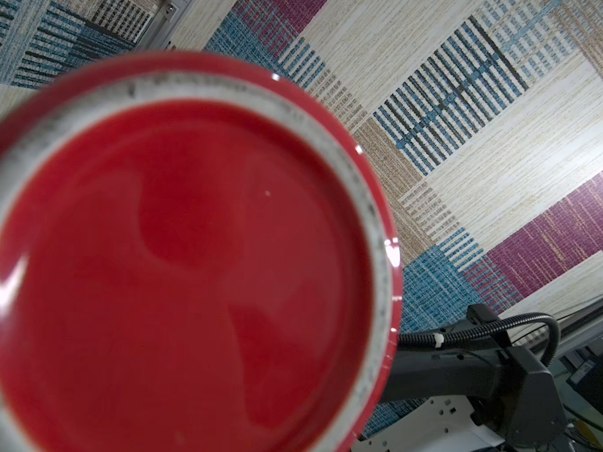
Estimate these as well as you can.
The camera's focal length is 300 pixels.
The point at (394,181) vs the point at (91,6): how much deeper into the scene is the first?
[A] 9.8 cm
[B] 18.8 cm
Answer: [B] 18.8 cm
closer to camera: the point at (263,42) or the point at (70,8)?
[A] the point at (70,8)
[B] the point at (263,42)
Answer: [A] the point at (70,8)
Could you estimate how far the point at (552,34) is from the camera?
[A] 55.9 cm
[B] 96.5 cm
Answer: [A] 55.9 cm
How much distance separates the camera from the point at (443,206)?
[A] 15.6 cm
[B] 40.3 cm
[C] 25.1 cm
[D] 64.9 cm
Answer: [D] 64.9 cm
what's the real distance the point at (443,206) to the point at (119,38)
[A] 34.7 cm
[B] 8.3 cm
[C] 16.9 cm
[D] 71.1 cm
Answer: [D] 71.1 cm
